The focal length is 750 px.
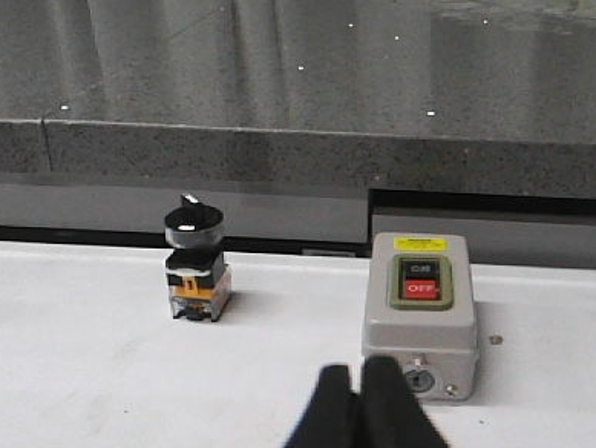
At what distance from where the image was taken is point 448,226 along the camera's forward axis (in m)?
0.520

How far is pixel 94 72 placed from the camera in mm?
642

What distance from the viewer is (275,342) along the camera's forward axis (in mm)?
450

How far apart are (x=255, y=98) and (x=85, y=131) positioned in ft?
0.407

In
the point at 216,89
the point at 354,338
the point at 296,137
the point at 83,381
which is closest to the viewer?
the point at 83,381

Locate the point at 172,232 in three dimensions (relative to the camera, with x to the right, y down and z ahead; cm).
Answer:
(-7.3, 0.5, 44.7)

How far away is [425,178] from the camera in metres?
0.494

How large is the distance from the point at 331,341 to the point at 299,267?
92 millimetres

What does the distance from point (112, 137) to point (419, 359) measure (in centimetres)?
26.5

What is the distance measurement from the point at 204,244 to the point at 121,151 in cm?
11.7

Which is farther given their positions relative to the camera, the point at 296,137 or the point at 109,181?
the point at 109,181

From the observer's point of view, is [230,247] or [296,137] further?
[230,247]

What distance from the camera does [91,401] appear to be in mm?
408

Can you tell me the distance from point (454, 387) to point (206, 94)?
0.307 m

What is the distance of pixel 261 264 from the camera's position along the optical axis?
53.7 cm

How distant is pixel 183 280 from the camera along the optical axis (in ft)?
1.502

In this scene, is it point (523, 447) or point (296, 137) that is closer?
point (523, 447)

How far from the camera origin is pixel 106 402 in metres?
0.407

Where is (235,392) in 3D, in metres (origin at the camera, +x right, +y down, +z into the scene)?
(-0.033, 0.090, 0.411)

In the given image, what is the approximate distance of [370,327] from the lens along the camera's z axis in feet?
1.246

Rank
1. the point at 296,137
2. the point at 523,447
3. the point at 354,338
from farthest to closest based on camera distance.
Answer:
the point at 296,137, the point at 354,338, the point at 523,447

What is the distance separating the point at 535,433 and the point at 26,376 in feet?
0.896

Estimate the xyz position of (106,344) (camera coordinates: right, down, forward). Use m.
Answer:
(-0.112, 0.070, 0.454)
